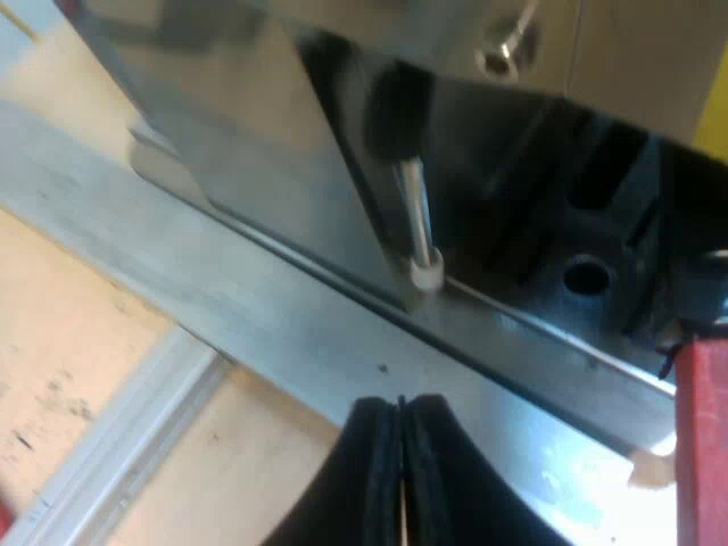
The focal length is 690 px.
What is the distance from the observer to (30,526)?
30.7 centimetres

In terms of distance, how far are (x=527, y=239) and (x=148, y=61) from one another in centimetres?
16.9

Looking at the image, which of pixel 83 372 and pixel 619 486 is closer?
pixel 619 486

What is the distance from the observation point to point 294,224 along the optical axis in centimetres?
29.9

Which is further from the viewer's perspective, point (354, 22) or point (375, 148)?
point (375, 148)

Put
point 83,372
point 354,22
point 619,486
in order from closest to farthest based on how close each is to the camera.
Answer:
point 354,22, point 619,486, point 83,372

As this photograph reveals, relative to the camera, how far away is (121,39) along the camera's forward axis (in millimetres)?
239

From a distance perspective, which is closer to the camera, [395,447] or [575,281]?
[395,447]

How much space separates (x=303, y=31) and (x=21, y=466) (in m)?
0.260

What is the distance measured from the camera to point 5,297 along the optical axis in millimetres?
372

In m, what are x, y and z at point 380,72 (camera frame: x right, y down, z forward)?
(0.002, -0.055, 0.175)

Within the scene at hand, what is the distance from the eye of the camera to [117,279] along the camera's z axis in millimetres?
340

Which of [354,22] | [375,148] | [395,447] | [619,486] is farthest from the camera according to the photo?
[619,486]

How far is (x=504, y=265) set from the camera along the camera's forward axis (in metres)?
0.301

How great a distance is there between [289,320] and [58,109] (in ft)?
0.646

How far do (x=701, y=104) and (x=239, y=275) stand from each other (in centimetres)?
24.1

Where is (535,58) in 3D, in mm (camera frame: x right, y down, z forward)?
(30, -43, 129)

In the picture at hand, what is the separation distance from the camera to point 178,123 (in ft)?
0.904

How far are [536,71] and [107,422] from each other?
26.7cm

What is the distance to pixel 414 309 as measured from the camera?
0.988 ft

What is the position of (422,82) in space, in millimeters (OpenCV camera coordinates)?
(13, -55, 184)

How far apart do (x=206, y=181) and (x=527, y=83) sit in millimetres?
210

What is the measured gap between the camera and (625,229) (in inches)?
11.82
